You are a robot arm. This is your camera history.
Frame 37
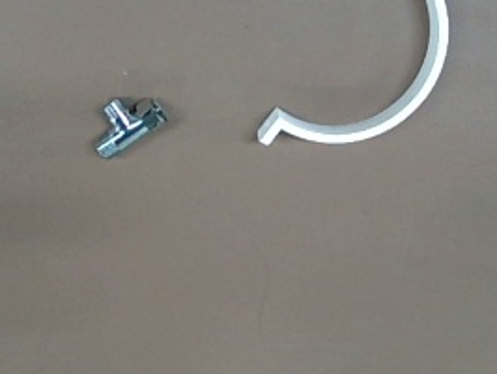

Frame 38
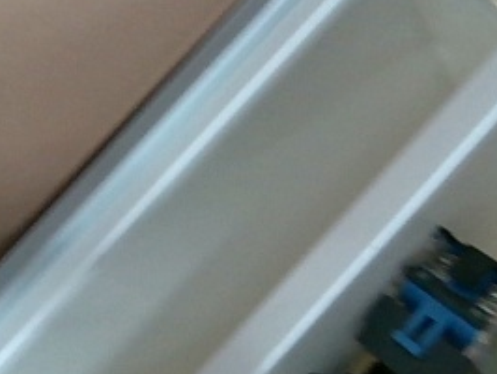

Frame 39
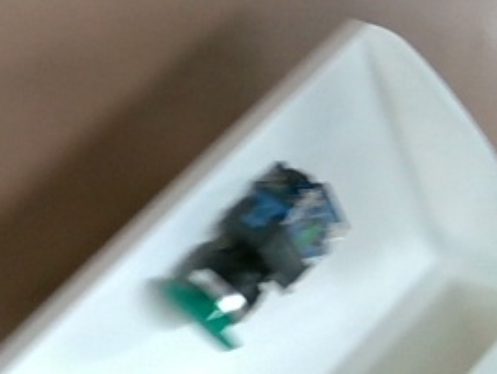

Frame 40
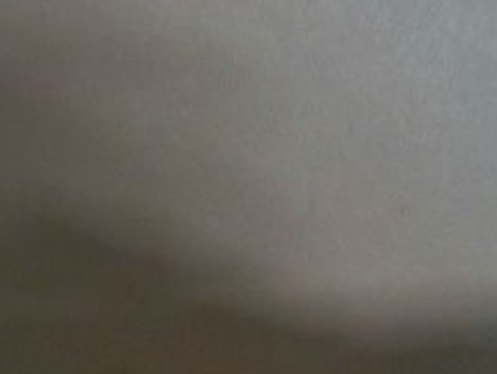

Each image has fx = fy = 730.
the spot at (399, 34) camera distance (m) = 0.208
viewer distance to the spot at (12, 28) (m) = 0.198
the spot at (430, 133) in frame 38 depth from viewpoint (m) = 0.180
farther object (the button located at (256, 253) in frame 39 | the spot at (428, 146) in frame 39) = spot at (428, 146) in frame 39
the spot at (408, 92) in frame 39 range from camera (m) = 0.364
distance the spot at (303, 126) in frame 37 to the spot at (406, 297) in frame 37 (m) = 0.176
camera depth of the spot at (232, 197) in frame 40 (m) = 0.216
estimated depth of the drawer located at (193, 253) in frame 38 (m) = 0.249
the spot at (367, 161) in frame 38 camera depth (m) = 0.281
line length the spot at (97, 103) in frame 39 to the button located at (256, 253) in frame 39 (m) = 0.107
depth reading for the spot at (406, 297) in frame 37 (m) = 0.625
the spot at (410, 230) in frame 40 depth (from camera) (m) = 0.223
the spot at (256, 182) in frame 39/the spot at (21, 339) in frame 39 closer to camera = spot at (21, 339) in frame 39
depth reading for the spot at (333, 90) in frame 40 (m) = 0.210
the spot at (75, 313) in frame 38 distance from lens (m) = 0.226
